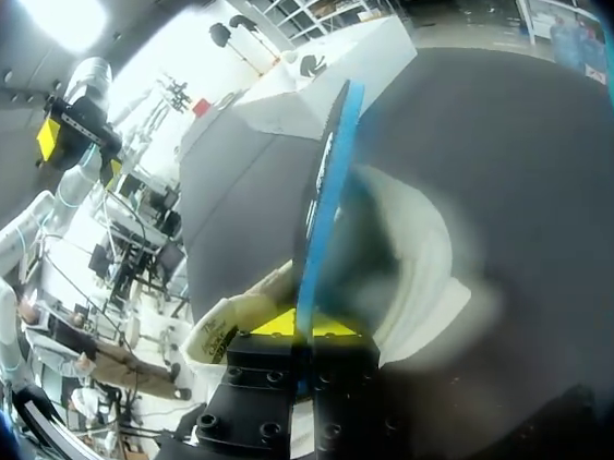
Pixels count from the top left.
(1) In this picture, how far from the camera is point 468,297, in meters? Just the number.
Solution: 0.133
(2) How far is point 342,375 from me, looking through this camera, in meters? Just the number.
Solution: 0.068
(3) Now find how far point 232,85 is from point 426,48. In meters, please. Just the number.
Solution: 4.428
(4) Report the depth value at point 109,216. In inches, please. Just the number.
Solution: 55.7
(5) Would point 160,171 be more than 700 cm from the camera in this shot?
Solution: No
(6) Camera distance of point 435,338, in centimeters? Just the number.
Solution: 13.5
